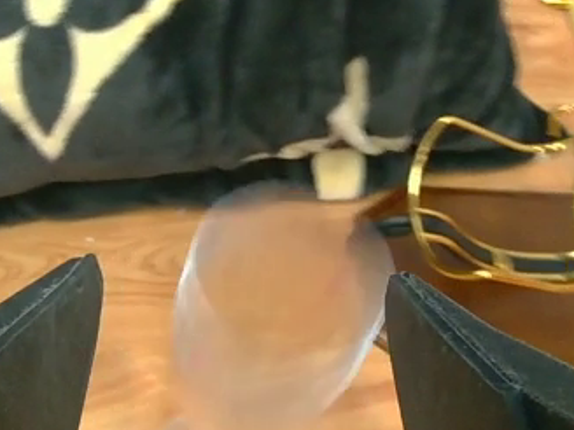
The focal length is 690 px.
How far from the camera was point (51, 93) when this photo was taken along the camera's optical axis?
1.034 feet

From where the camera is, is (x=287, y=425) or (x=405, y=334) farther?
(x=287, y=425)

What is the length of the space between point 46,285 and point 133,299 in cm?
31.6

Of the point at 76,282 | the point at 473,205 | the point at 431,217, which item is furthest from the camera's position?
the point at 473,205

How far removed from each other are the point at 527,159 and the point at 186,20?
1.059 feet

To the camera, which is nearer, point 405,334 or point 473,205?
point 405,334

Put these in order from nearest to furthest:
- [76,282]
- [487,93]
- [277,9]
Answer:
[76,282]
[277,9]
[487,93]

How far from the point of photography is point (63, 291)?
123mm

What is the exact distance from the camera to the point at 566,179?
0.541 metres

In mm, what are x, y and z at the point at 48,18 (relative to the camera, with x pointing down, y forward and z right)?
(-86, 292, -105)

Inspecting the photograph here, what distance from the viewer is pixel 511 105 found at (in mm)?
478

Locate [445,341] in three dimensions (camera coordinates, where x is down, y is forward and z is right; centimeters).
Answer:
(2.0, 11.0, 2.5)

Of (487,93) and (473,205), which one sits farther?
(473,205)

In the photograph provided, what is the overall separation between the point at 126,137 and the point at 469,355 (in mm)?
280

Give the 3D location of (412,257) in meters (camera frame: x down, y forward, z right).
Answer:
(0.029, 0.471, 0.084)

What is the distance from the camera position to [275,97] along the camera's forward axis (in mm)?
364

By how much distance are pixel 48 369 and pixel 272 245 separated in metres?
0.360

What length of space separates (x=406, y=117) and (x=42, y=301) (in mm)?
327

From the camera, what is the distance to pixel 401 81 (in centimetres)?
38.3

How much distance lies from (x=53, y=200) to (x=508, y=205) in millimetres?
319

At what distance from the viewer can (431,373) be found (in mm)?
117

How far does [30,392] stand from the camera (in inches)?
4.07

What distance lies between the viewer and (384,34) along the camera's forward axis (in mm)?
355
